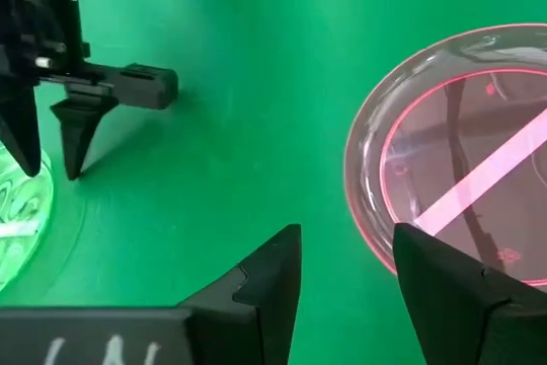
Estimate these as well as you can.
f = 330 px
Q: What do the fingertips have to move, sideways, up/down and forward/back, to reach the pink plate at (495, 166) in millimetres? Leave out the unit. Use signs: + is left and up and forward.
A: (-76, 10, 55)
